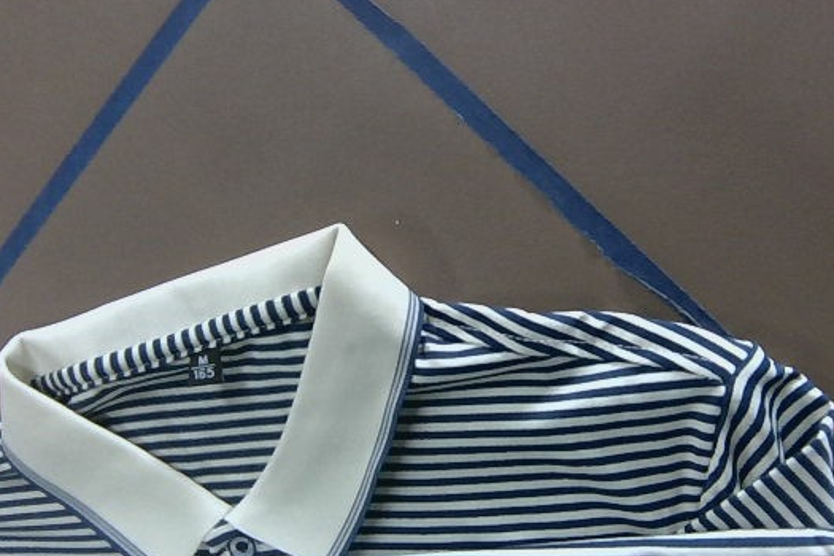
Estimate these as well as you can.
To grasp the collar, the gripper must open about 10.9 centimeters.
